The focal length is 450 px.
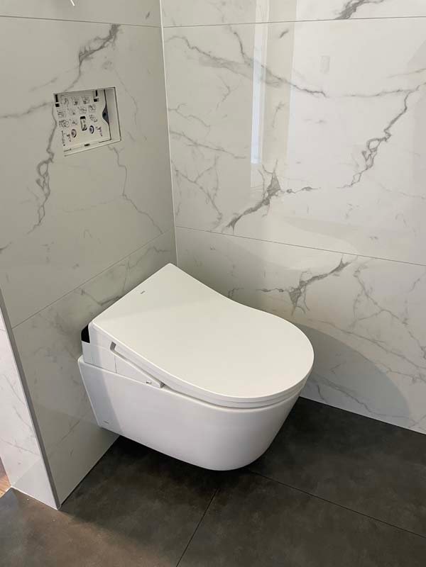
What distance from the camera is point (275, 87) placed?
1.26 metres

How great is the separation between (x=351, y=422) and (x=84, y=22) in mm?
1421

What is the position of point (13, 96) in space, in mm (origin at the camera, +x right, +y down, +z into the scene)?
(-407, -382, 926)

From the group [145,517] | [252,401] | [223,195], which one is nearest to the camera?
[252,401]

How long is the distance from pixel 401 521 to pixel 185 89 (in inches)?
54.3

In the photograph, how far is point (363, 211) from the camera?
1.29m

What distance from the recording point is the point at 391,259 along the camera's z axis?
1.31m

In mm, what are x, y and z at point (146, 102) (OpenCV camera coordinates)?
(-195, -534, 1338)

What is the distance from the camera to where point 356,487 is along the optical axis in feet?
4.35

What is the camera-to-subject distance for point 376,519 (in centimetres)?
123

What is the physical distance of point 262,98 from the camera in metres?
1.29

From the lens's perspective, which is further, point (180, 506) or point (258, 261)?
point (258, 261)

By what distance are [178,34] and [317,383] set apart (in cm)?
121

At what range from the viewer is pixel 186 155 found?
1.47 m

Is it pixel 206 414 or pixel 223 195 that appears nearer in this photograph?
pixel 206 414

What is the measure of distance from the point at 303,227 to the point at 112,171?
587 mm

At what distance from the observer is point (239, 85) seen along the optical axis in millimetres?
1302

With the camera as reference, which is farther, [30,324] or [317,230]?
[317,230]

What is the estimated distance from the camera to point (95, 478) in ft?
4.46

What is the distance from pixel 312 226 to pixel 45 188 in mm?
762

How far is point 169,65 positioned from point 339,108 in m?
0.54

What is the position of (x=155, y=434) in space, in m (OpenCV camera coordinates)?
(-0.16, 0.42, 1.26)

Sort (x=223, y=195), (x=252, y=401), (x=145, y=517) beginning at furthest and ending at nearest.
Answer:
(x=223, y=195)
(x=145, y=517)
(x=252, y=401)
